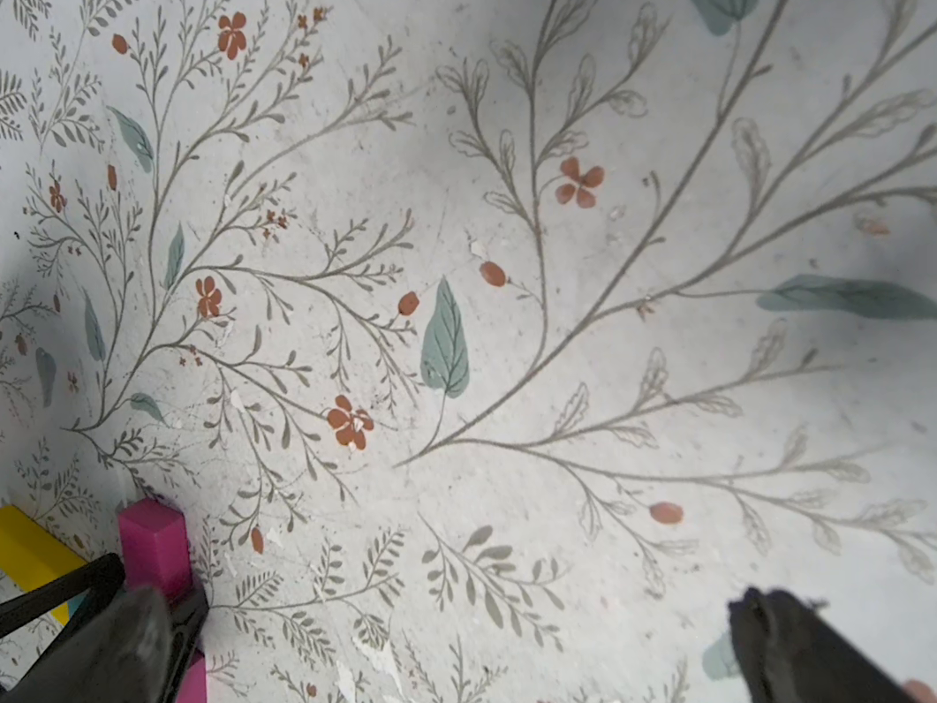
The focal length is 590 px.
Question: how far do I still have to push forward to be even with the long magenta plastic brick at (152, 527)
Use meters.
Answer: approx. 0.123m

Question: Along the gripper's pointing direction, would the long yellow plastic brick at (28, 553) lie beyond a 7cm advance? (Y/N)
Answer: Y

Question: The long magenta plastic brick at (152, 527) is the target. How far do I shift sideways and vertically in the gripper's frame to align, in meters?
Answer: left 0.139m, down 0.115m

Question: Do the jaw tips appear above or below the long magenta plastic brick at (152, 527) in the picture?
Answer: below

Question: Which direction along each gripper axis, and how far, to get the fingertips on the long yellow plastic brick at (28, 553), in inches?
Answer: left 9.8in, down 7.3in, forward 6.7in

